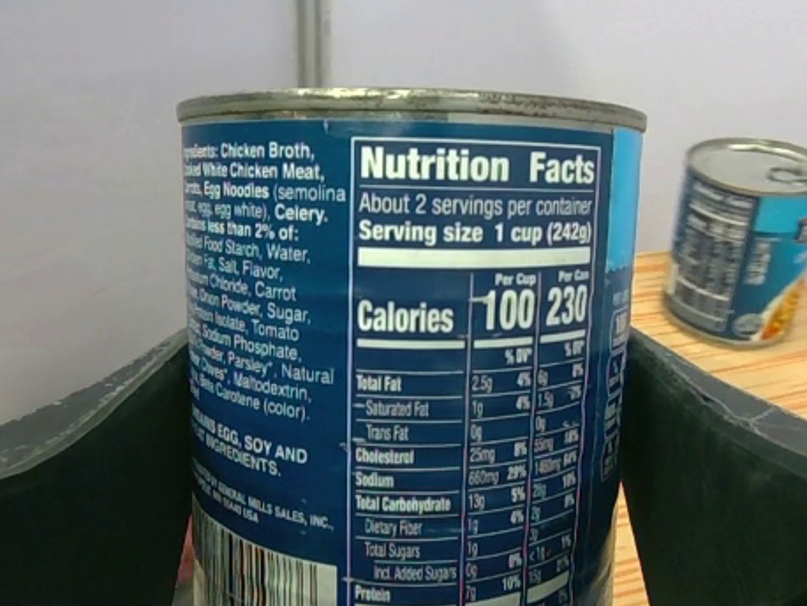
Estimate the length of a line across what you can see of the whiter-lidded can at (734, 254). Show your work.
Actual size ≈ 13.1 cm
Opposite edges: (708, 336), (770, 141)
Apparent size = √((770 − 708)² + (336 − 141)²) = 205 px
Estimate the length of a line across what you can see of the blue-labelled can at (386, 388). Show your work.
Actual size ≈ 7.0 cm
Opposite edges: (191, 388), (621, 388)
Apparent size = 621 − 191 = 430 px
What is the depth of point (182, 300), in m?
0.883
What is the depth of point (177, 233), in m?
0.844
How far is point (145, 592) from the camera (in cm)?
10.8
